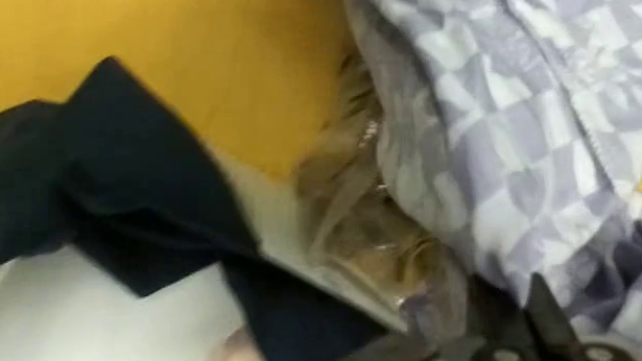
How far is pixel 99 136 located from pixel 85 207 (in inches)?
1.40

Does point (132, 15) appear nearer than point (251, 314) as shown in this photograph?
No

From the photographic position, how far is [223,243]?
39.8 centimetres

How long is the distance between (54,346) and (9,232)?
22.4 centimetres

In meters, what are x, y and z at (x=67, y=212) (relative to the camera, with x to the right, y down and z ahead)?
(-0.127, 0.017, 0.400)

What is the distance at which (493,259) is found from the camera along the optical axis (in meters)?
0.155

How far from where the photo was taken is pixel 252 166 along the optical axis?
55.9 centimetres

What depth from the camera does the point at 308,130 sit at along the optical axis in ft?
1.813

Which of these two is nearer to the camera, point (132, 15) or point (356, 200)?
point (356, 200)

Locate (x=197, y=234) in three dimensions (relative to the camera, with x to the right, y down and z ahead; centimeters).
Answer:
(-6.6, 2.9, 41.7)

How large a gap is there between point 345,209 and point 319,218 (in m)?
0.027

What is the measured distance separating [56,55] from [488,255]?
43.7 centimetres

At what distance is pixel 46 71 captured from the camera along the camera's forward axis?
53.1cm

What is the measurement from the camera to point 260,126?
1.804ft

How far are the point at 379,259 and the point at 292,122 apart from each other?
0.157m

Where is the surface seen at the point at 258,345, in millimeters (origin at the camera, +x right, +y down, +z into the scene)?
(-36, 97, 447)

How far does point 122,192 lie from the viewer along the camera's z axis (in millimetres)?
385

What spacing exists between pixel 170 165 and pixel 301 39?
0.175 metres

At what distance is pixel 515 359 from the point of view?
0.397 ft

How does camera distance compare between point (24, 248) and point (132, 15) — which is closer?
point (24, 248)

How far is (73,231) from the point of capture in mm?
413
